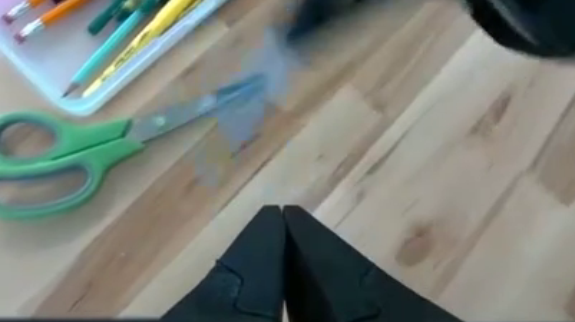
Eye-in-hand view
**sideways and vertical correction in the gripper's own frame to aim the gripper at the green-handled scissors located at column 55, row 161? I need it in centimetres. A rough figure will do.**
13 cm left, 5 cm down

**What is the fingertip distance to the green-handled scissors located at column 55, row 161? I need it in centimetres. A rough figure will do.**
21 cm

